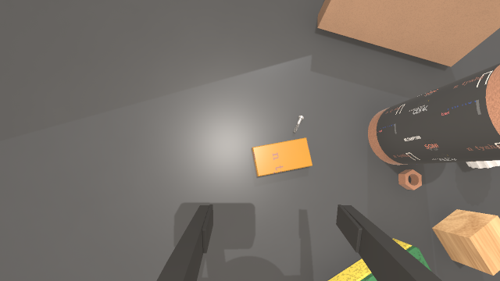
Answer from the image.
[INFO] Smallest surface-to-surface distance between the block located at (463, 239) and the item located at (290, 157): 15 cm
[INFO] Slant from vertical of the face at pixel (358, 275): 1 degree
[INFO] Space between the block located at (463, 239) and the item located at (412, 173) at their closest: 5 cm
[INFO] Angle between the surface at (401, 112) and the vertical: 1 degree
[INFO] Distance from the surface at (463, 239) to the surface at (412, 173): 7 cm
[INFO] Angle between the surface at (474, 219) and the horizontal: 90 degrees
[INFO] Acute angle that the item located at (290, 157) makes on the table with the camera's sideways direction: 11 degrees
